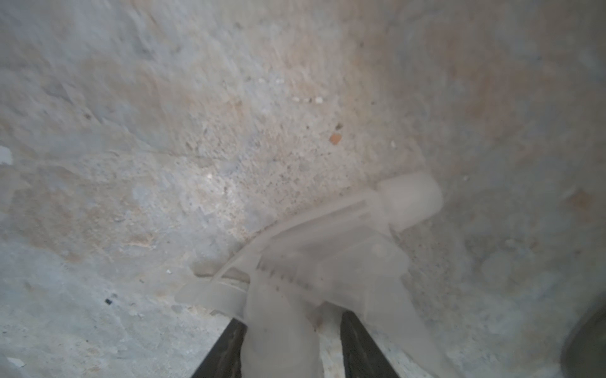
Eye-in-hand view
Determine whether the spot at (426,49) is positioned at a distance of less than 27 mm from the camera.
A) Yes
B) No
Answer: B) No
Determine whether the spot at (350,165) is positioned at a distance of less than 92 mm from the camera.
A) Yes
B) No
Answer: A) Yes
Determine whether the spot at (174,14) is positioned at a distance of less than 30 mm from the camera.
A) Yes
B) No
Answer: B) No
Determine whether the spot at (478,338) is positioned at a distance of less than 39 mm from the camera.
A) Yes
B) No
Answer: B) No
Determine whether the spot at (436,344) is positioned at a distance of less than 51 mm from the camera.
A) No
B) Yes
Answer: A) No
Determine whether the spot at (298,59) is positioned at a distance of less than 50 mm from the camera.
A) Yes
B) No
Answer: B) No
